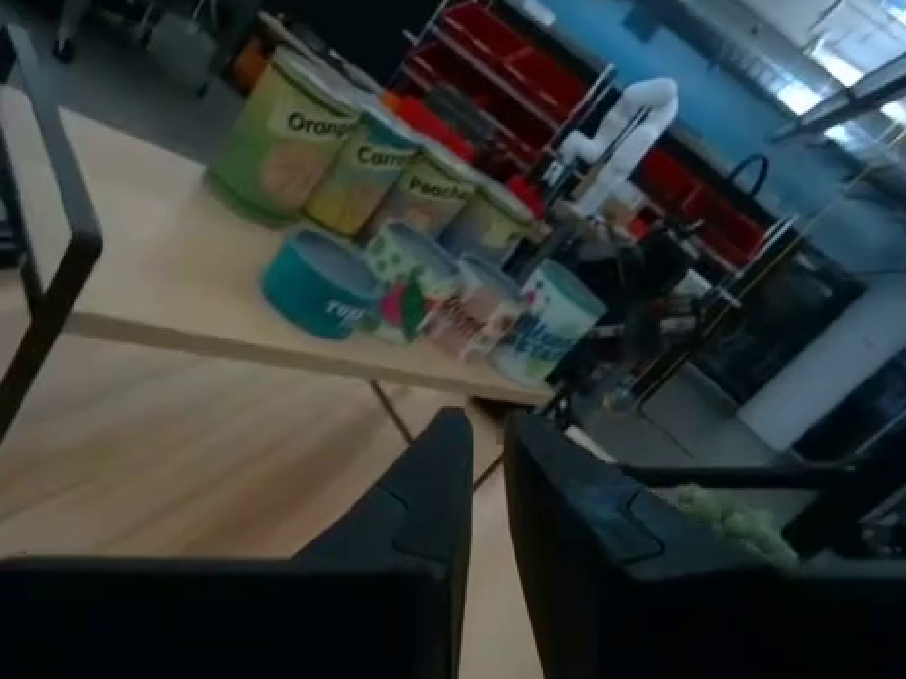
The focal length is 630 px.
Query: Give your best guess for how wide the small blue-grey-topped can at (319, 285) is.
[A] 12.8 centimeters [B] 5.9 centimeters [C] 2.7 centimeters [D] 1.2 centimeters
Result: B
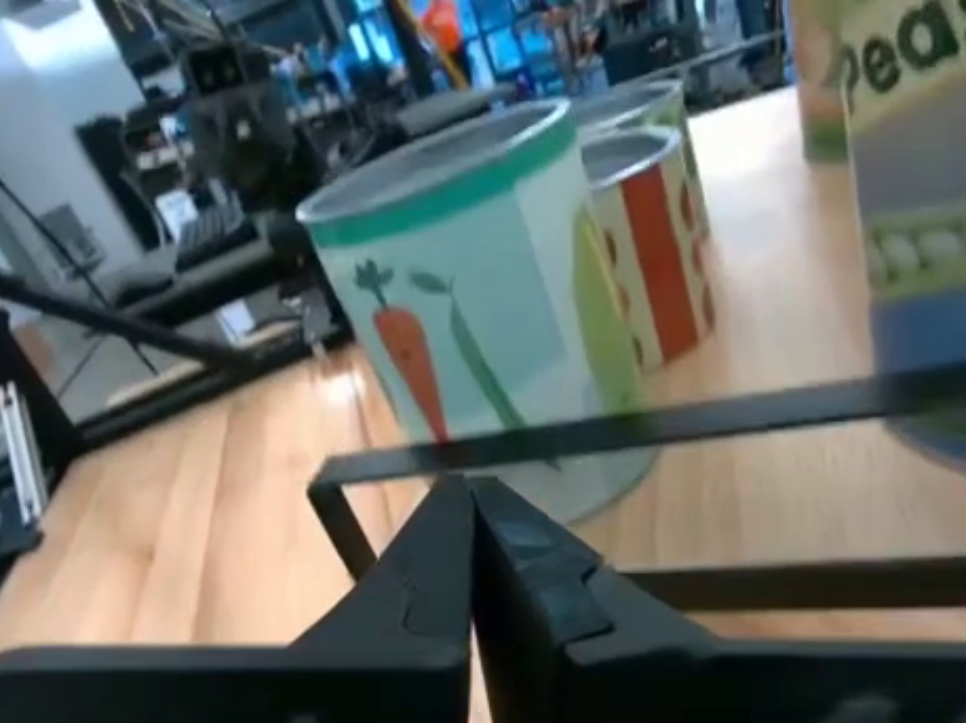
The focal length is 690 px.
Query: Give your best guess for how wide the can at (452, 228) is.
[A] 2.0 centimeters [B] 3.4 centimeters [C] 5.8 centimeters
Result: C
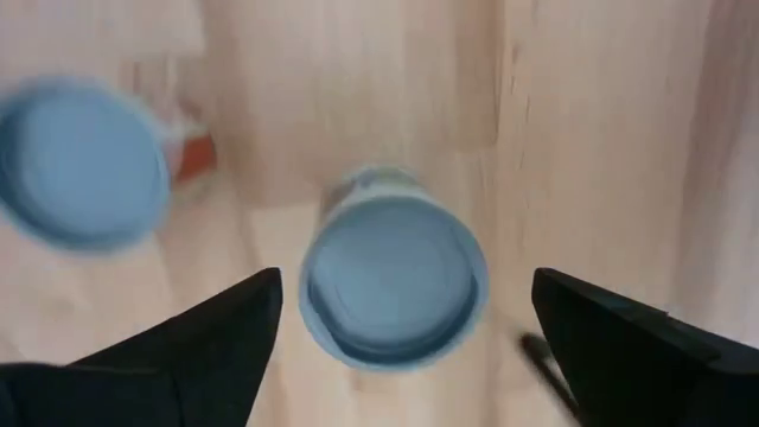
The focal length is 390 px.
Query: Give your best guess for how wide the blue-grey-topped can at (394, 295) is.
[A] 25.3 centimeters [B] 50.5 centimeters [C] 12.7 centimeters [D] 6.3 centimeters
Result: D
